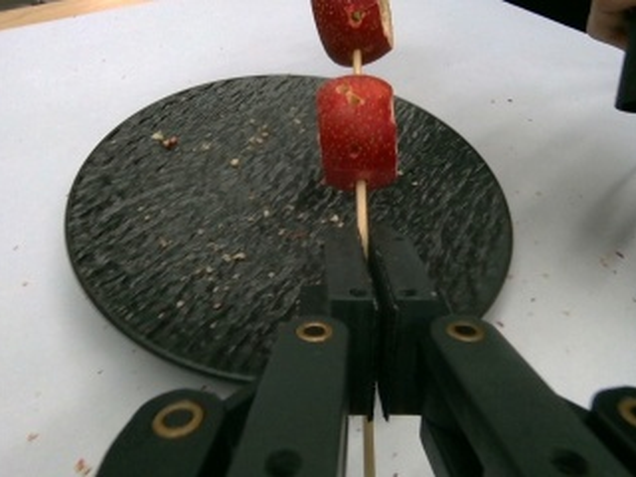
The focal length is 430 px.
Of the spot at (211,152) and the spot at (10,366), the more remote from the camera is the spot at (211,152).
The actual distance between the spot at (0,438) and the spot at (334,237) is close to 0.138 metres.
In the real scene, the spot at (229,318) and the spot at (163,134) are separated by 0.125 metres, point to point.
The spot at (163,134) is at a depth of 0.239 metres.
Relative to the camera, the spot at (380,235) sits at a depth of 0.105 metres.
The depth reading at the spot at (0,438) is 0.146 metres.
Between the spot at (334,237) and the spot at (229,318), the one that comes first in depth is the spot at (334,237).
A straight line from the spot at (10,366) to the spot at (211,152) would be 0.136 metres long.
